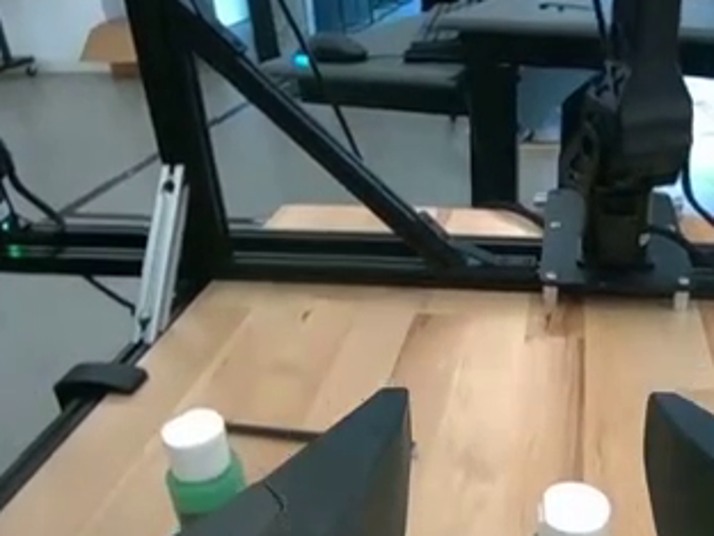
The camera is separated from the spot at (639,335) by 550 mm.
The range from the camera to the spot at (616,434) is 448 mm.
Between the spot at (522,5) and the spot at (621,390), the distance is 804 mm.
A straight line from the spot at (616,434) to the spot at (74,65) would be 5913 mm long.
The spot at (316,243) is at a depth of 706 mm.
